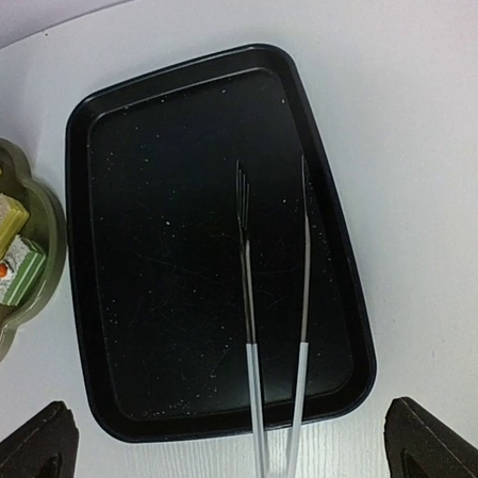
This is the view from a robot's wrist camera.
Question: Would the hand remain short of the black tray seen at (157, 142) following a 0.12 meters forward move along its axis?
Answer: yes

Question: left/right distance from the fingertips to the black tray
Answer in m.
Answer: left 0.071 meters

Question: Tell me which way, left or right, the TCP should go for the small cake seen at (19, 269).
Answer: left

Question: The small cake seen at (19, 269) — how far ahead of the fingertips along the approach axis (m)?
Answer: 0.204 meters

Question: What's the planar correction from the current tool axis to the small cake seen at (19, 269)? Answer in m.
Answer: left 0.199 meters / down 0.072 meters

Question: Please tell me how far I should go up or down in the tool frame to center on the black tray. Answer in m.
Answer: up 0.021 meters

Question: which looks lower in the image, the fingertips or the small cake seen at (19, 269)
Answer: the fingertips

